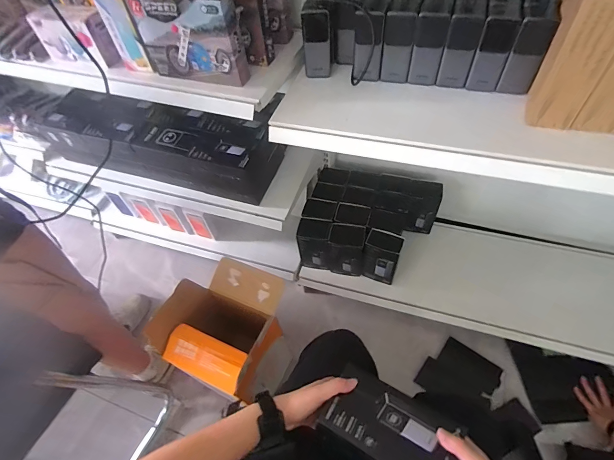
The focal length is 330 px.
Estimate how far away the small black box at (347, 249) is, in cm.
103.5
